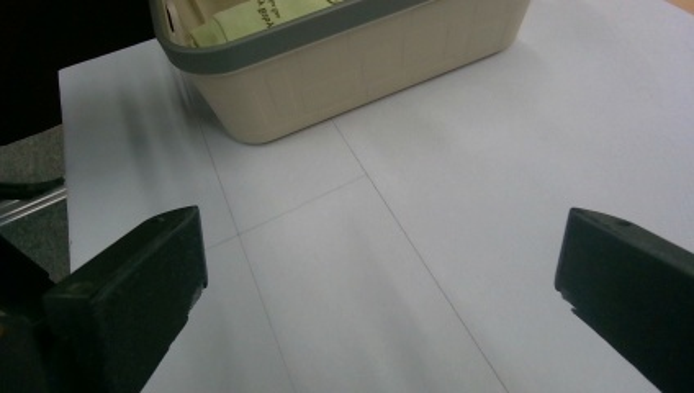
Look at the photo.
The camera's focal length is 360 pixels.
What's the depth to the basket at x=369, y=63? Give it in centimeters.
Roughly 23.2cm.
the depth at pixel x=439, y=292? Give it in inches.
Roughly 7.6in.
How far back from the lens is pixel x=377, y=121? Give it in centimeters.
Roughly 26.2cm.
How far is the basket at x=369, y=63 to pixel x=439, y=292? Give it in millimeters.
Roughly 149mm.
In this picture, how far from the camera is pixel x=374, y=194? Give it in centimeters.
Roughly 23.1cm.
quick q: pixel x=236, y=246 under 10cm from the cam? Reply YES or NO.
NO.
